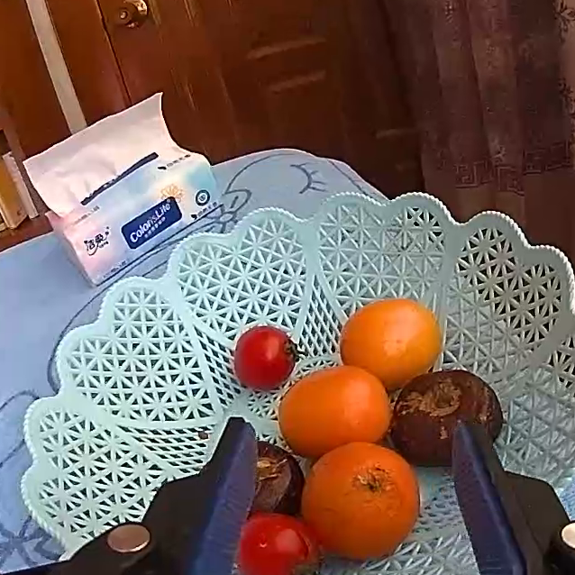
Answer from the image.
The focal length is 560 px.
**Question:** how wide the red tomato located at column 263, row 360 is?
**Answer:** 2.8 cm

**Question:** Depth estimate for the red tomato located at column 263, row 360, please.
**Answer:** 24.1 cm

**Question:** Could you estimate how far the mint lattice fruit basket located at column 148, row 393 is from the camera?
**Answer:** 23.7 cm

